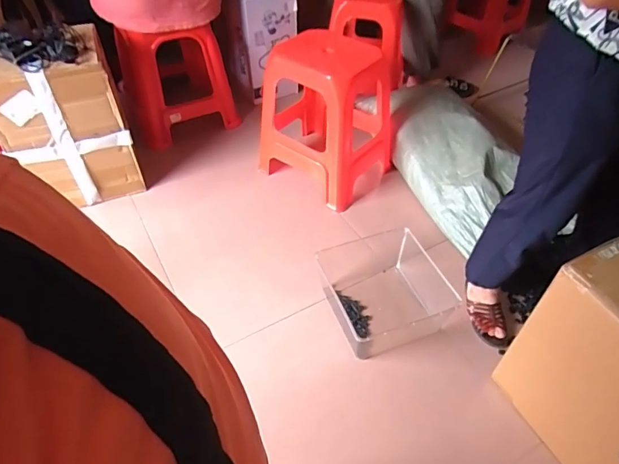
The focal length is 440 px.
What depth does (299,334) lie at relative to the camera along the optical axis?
3.964ft

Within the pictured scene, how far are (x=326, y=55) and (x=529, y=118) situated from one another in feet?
2.435

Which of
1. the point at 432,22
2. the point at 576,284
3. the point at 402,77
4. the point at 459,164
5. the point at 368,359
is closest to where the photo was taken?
the point at 576,284

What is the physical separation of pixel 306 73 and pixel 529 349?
37.71 inches

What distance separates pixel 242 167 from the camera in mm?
1748

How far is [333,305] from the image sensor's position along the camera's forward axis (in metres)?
1.267

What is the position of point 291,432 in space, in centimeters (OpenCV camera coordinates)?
(-3.9, 45.6, 100.3)

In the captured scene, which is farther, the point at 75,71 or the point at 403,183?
the point at 403,183

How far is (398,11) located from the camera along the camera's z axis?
1712 millimetres

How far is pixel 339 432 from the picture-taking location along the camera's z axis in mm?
1009

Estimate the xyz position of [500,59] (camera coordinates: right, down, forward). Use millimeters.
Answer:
(868, -784, 1965)

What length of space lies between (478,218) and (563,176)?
0.599m

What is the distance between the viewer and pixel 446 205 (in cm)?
143.9

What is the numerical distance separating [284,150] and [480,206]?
27.97 inches

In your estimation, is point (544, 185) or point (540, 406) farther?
point (540, 406)

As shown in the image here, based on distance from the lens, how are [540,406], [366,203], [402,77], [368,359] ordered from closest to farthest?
[540,406] → [368,359] → [366,203] → [402,77]

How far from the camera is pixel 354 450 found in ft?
3.218

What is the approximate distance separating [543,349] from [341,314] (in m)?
0.517

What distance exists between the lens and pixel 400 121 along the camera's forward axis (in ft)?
5.395

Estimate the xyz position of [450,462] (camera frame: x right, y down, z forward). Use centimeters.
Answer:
(31.5, 51.4, 97.2)

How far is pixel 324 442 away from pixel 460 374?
0.391 m

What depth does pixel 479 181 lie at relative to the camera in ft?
4.616

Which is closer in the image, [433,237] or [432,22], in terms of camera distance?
[433,237]
